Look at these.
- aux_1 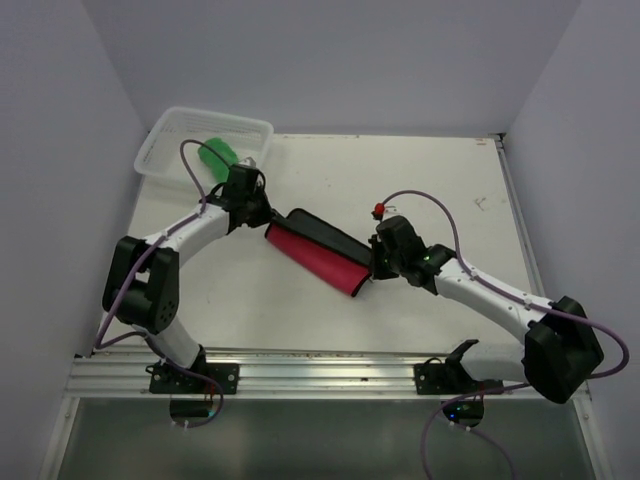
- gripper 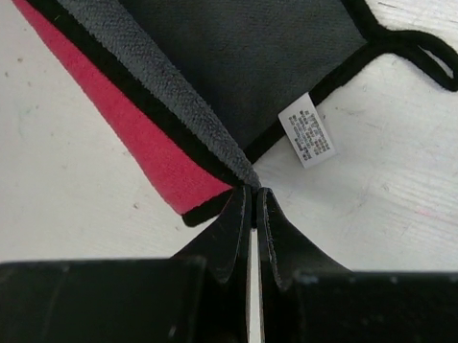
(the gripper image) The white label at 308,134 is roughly 0.021 meters across.
